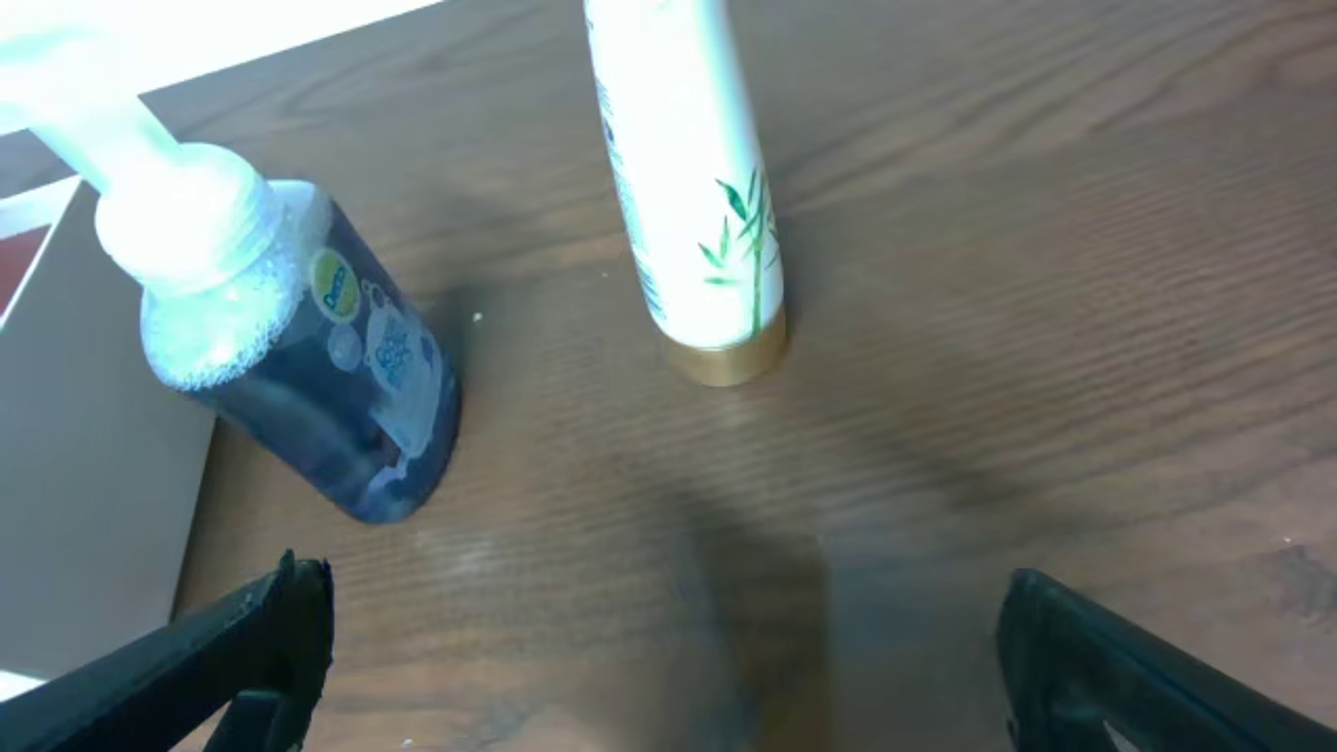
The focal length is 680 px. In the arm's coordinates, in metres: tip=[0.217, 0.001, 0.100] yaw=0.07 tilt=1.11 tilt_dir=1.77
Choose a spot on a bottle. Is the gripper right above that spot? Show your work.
Bottle: pixel (679, 134)
Spot straight below the gripper: below the picture
Gap right in the picture: about 0.004 m
Gap up in the picture: about 0.124 m
Picture right, in the arm's axes = (cos(yaw), sin(yaw)) = (cos(0.07), sin(0.07)) = (0.998, 0.070)
Picture up, in the arm's axes = (-sin(yaw), cos(yaw)) = (-0.070, 0.998)
Move = gap right * picture right + gap up * picture up = 0.004 * (0.998, 0.070) + 0.124 * (-0.070, 0.998) = (-0.005, 0.124) m
Target = tip + move = (0.217, 0.001) + (-0.005, 0.124) = (0.212, 0.125) m
Distance to move = sqrt((-0.005)^2 + 0.124^2) = 0.124 m
Lined up (within 0.02 m)? 0.124 >= 0.02, so no
